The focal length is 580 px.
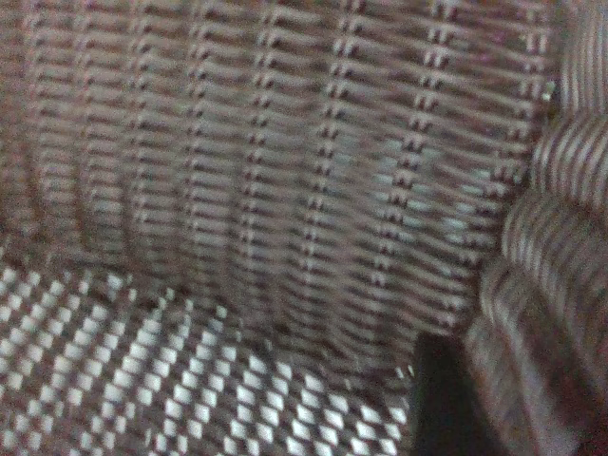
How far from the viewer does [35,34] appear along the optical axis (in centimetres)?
21.4

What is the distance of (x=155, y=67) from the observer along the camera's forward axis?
20.4cm

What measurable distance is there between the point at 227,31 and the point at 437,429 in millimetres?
143

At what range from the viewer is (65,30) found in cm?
21.0

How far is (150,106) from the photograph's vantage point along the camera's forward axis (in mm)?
210

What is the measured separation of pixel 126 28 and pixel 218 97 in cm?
4.0

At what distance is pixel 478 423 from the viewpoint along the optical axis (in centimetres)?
9.1

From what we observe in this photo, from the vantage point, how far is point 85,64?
0.698ft

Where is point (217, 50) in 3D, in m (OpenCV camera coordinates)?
(-0.027, -0.060, 0.191)

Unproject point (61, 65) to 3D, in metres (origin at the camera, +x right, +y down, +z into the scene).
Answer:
(-0.088, -0.062, 0.217)

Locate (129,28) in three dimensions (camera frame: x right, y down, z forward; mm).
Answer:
(-58, -70, 201)

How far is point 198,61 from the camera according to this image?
196 mm

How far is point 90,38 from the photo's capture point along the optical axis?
208 millimetres

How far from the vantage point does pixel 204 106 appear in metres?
0.20
